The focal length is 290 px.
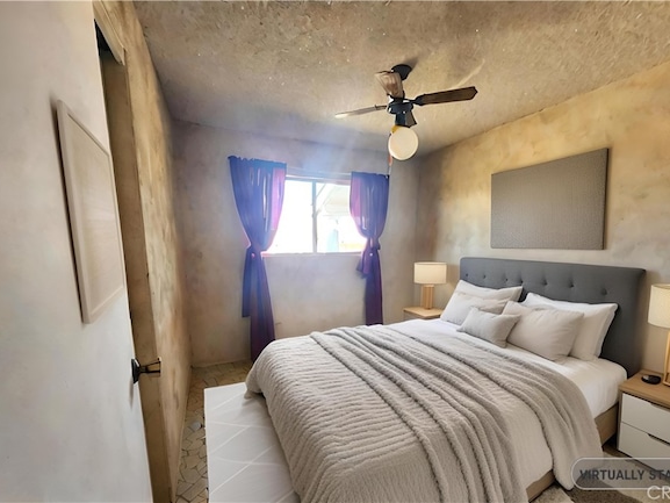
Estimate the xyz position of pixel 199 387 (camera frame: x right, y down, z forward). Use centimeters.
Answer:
(-127, 127, 274)

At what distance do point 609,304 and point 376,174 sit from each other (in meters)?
2.65

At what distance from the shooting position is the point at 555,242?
96.3 inches

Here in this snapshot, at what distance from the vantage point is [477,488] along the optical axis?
114cm

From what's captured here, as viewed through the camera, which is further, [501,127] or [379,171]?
[379,171]

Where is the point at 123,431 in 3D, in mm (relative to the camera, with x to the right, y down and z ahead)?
(-628, 537, 881)

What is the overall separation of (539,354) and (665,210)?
127cm

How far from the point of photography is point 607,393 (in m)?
1.74

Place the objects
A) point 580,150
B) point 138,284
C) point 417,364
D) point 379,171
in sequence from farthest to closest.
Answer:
point 379,171
point 580,150
point 417,364
point 138,284

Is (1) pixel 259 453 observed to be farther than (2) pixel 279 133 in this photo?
No

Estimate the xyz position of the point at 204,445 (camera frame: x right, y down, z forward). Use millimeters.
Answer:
(-872, 1308, 1970)

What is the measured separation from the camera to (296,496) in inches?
57.3

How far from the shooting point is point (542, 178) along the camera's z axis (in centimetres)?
251

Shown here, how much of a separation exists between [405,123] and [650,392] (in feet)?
7.35

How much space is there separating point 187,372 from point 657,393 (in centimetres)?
344

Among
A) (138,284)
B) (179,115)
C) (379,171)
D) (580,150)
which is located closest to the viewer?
(138,284)

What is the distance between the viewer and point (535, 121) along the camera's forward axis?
2.56 m

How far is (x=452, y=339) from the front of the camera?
2.23m

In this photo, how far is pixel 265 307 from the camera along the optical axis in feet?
10.7

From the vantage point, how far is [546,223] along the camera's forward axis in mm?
2504

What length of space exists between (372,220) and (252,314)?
187 centimetres

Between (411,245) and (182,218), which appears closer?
(182,218)

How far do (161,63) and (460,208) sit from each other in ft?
10.2
